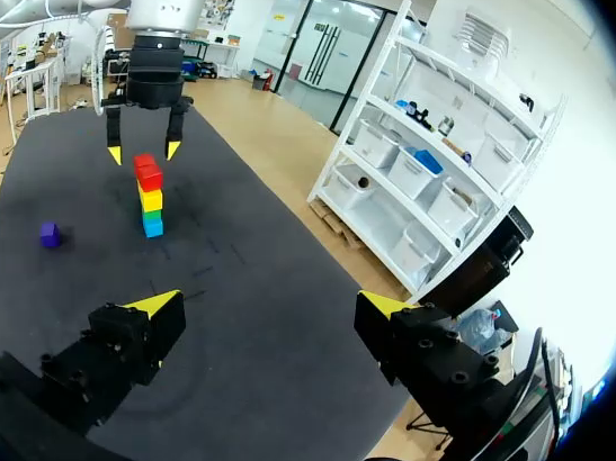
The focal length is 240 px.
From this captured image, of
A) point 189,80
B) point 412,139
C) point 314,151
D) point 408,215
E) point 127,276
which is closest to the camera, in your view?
point 127,276

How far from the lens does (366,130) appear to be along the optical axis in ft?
4.639

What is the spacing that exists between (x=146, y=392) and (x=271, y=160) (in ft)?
6.964

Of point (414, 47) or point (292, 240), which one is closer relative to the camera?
point (292, 240)

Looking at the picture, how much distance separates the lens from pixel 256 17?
2.825 m

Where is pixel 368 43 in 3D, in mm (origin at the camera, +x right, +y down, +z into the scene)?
(931, -2504, 2429)

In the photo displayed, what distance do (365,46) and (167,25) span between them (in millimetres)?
3427

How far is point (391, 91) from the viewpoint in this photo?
5.194 ft

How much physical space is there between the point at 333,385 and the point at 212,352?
189 mm

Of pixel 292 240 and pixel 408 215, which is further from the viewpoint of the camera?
pixel 408 215

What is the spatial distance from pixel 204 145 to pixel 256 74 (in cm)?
382.8

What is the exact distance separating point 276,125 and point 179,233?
2.676 meters

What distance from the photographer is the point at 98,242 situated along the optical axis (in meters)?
0.283

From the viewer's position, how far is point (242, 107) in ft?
8.999

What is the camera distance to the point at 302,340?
0.349m

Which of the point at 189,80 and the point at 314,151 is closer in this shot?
the point at 314,151

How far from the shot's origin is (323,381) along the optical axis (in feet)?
1.019

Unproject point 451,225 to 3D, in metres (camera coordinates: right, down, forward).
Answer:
(0.865, -0.013, 1.250)

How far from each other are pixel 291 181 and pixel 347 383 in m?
1.826

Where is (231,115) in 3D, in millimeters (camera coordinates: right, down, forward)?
(-882, -1363, 2473)

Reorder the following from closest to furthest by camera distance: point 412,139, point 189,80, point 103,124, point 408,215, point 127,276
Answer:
point 127,276 → point 103,124 → point 412,139 → point 408,215 → point 189,80

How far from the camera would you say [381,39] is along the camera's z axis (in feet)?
7.588

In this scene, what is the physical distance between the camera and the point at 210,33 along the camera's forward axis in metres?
2.598
